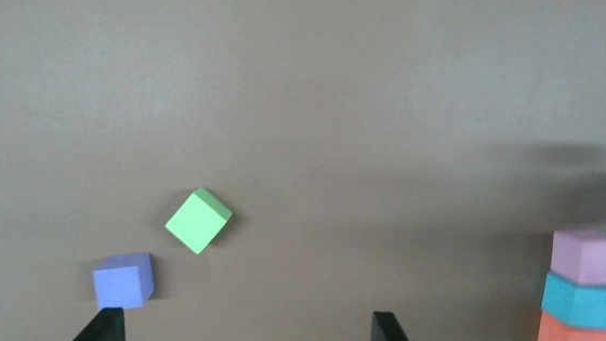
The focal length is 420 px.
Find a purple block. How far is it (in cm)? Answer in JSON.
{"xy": [123, 278], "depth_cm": 57.1}
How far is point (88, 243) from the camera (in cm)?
62.4
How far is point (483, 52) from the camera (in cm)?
59.5
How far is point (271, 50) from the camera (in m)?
0.590
